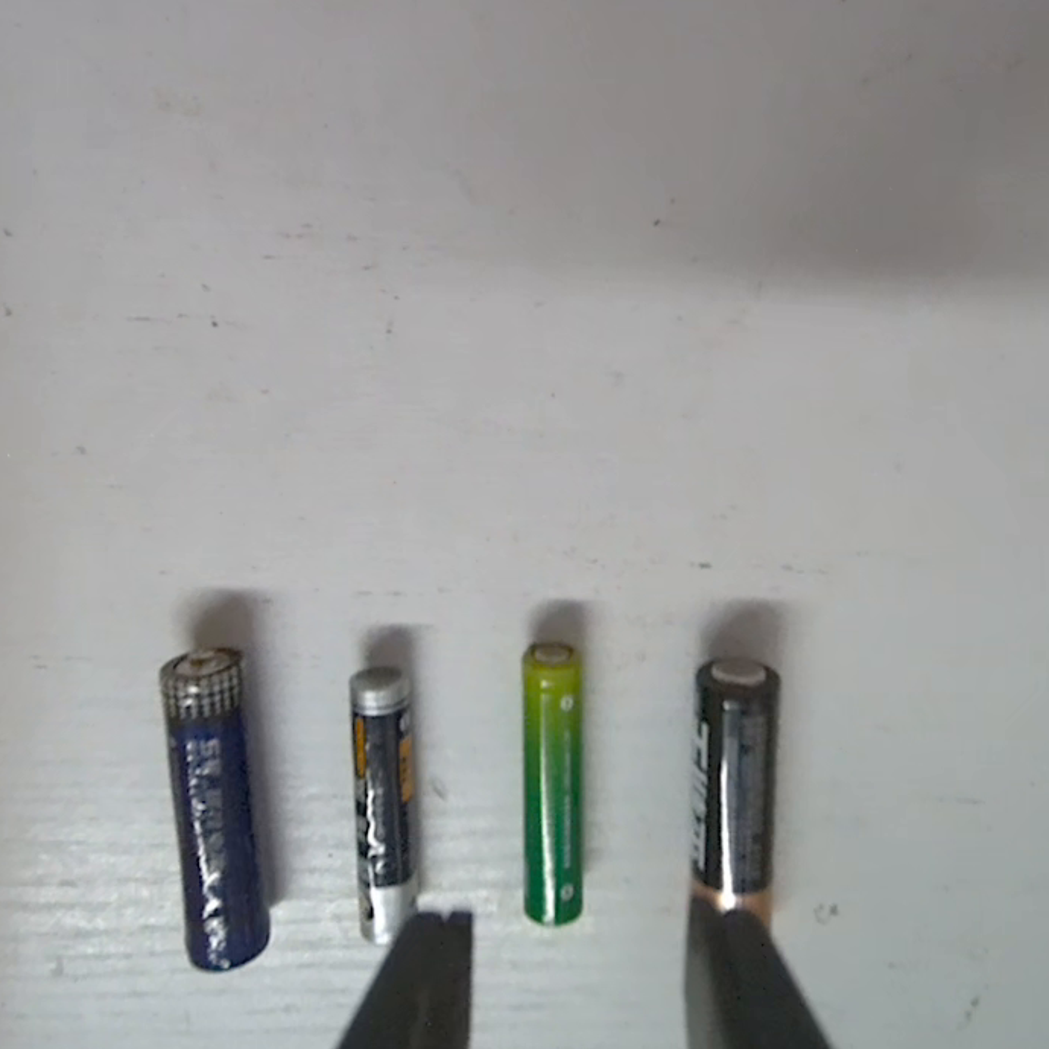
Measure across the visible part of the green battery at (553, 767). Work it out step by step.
Actual size ≈ 4.5 cm
Edges: (553, 642), (553, 925)
Size in pixels = 925 - 642 = 283 px
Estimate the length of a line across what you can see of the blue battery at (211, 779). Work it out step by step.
Actual size ≈ 4.9 cm
Edges: (199, 649), (230, 968)
Size in pixels = √((230 - 199)² + (968 - 649)²) = 321 px
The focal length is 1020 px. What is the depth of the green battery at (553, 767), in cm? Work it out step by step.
Distance = focal length · actual size / size in pixels = 1020 · 4.5 / 283 = 16.2 cm
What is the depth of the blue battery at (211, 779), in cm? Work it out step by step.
Distance = focal length · actual size / size in pixels = 1020 · 4.9 / 321 = 15.6 cm
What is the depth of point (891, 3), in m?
0.159
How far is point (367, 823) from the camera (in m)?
0.166
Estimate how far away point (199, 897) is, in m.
0.164
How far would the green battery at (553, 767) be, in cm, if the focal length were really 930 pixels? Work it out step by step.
Distance = focal length · actual size / size in pixels = 930 · 4.5 / 283 = 14.8 cm
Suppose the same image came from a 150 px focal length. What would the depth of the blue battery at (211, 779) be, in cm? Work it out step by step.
Distance = focal length · actual size / size in pixels = 150 · 4.9 / 321 = 2.3 cm
